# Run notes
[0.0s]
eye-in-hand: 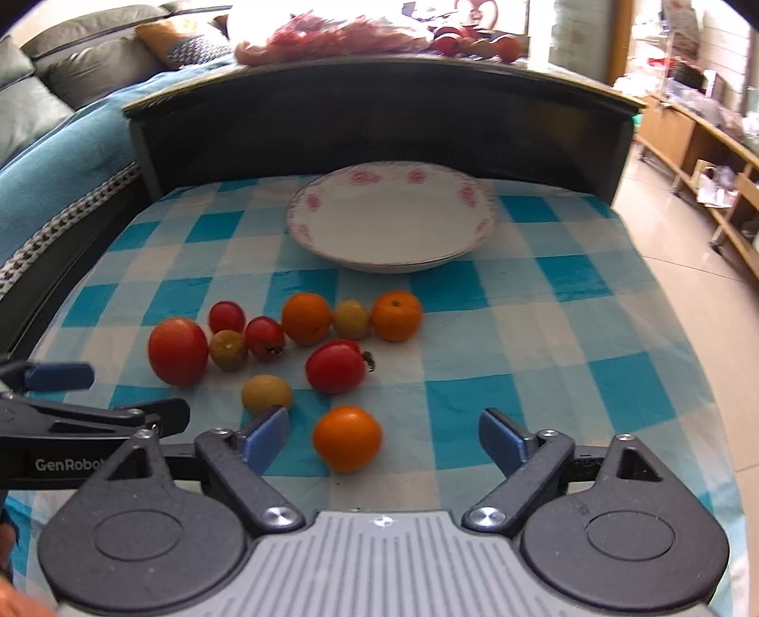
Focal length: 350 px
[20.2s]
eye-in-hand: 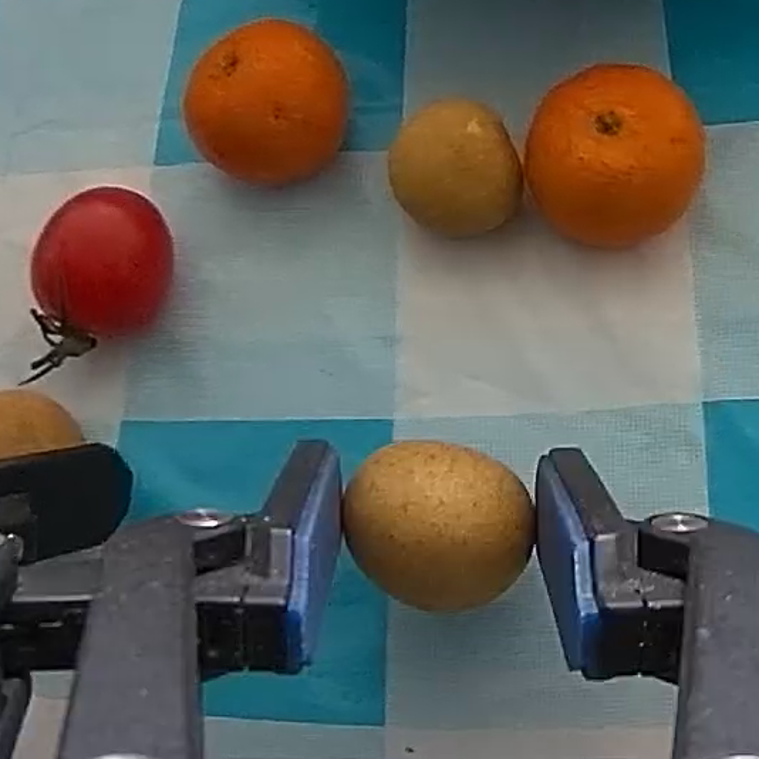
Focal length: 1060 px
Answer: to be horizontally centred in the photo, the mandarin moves left.
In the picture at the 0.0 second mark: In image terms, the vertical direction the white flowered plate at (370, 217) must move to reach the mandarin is down.
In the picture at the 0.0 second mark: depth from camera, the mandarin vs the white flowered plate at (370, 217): closer
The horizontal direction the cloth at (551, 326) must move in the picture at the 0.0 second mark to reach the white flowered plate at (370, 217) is left.
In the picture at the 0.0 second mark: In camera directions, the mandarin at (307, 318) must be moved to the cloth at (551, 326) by 166 mm right, 5 mm down and 14 mm forward.
